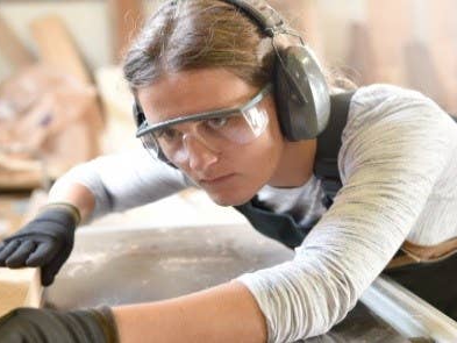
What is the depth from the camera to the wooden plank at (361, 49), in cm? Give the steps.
Opposite edges: (354, 23), (365, 84)
Actual size parallel to the image plane ≈ 38.5 cm
Apparent size = sqrt((365 - 354)^2 + (84 - 23)^2) = 62 px
Focal length ≈ 660 px
Distance = focal length * actual size / apparent size = 660 * 38.5 / 62 = 409.8 cm
